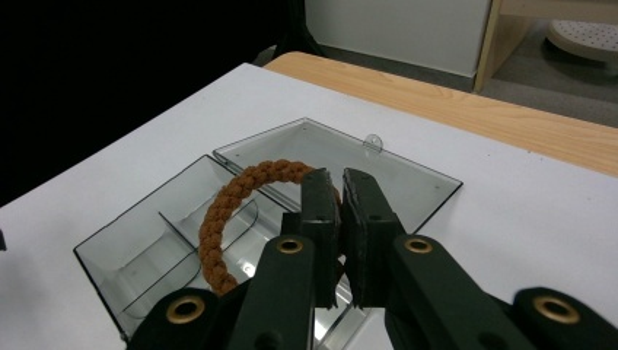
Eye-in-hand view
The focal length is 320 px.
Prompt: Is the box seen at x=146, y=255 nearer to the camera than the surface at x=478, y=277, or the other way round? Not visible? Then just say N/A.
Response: That would be the surface at x=478, y=277.

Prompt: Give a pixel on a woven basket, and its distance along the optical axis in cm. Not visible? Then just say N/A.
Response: N/A

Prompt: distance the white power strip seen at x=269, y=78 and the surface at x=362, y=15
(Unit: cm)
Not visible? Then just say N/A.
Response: N/A

